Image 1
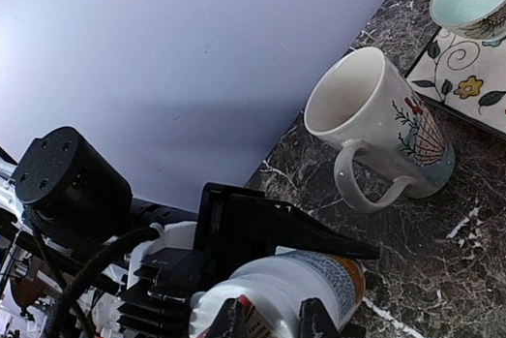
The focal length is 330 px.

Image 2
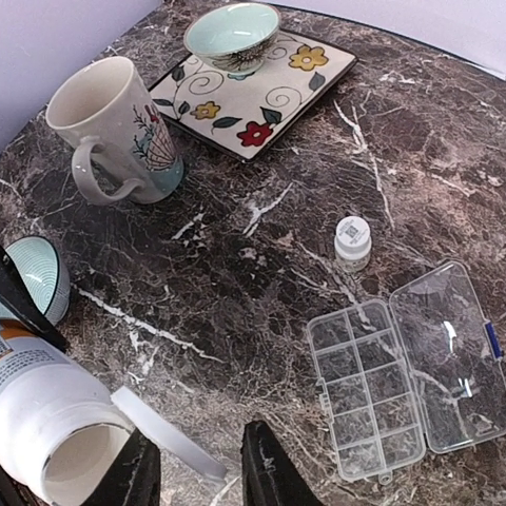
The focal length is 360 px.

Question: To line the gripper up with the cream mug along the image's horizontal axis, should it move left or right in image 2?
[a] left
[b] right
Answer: a

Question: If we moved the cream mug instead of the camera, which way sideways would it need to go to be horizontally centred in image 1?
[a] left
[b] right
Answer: a

